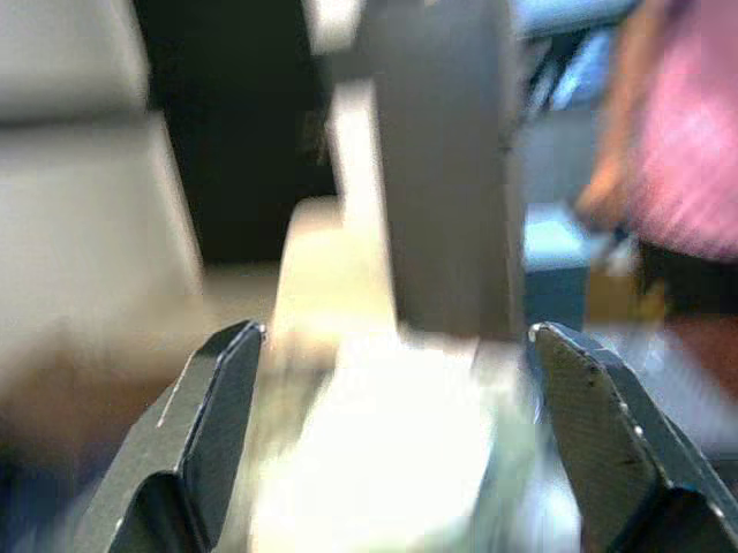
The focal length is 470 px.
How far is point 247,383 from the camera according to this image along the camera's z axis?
0.321 ft

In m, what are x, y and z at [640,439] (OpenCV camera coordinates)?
(0.040, 0.026, 0.071)

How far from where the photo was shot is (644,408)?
7.6cm

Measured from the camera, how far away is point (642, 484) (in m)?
0.069

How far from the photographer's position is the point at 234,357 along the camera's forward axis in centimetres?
9.1

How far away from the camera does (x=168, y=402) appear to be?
0.077 metres

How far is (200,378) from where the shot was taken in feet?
0.269

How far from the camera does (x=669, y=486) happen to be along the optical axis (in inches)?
2.58

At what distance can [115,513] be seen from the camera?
62 millimetres

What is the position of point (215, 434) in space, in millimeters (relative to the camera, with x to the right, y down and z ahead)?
(-27, 27, 78)

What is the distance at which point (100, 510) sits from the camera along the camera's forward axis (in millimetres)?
63

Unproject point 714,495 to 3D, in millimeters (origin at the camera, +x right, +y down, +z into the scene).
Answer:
(47, 31, 65)
